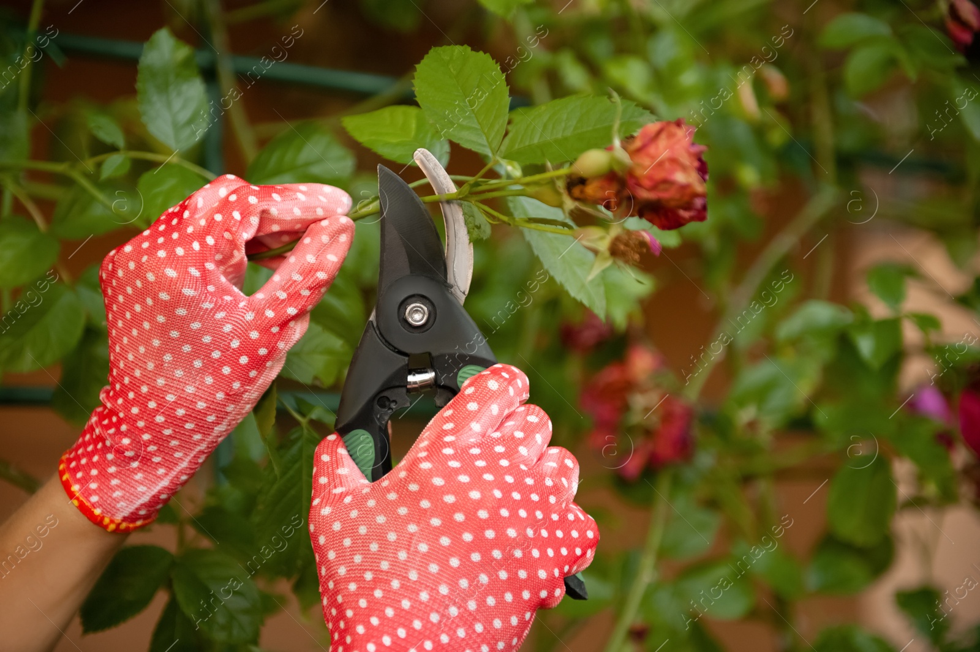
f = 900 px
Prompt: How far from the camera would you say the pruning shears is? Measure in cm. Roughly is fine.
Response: 33 cm

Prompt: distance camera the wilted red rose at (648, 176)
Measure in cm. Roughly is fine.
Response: 30 cm

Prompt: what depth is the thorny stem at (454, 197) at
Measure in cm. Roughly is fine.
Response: 32 cm

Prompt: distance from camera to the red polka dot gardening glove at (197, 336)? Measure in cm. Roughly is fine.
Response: 33 cm

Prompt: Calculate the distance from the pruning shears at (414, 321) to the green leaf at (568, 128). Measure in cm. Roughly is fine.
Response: 9 cm

